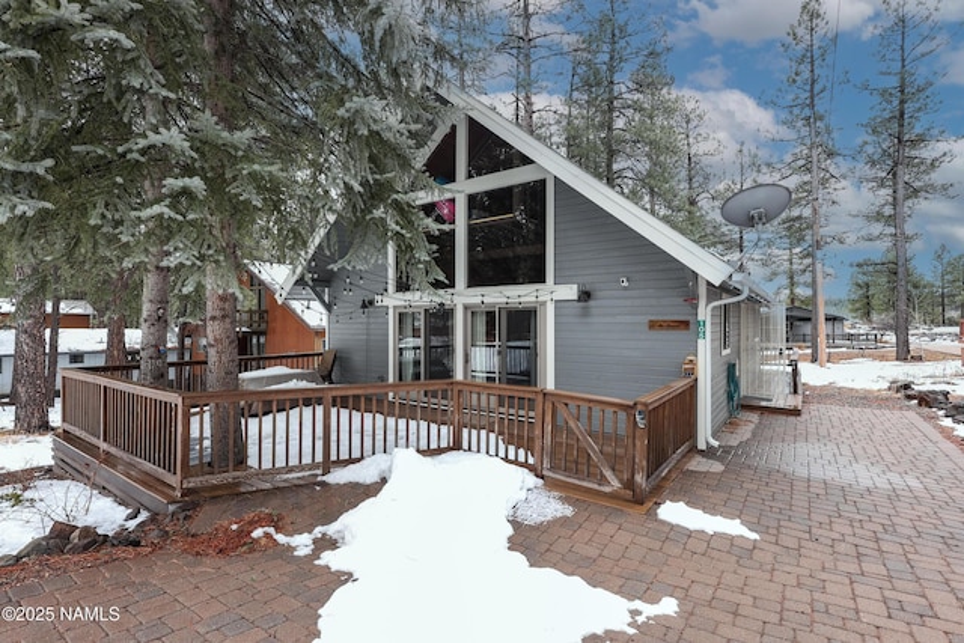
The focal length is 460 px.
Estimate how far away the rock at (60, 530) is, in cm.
378.1
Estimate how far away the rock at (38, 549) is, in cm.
347.8
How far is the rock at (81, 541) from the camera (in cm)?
346.7
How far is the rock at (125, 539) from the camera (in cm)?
360.2
